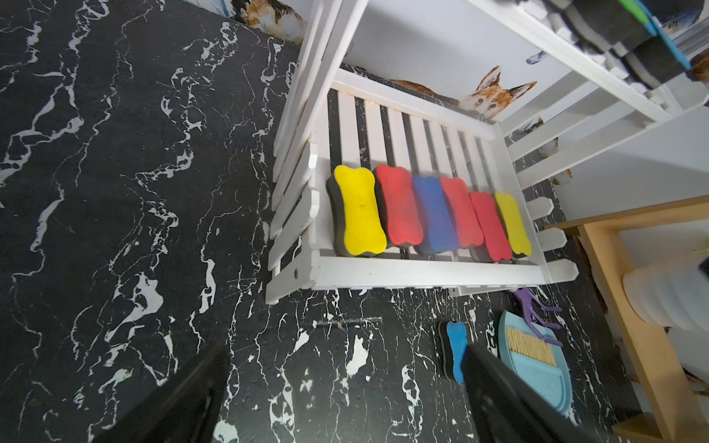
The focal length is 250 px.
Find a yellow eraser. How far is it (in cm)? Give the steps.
Pixel: (520, 243)
Opposite edges: (502, 192), (523, 254)
Size in pixels = sqrt((523 - 502)^2 + (254 - 192)^2) = 65 px
Actual size: about 7.0 cm
Distance = focal length * actual size / size in pixels = 250 * 7.0 / 65 = 26.9 cm
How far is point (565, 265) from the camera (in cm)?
27.1
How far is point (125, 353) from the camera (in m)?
0.222
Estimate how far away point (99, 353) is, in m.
0.215
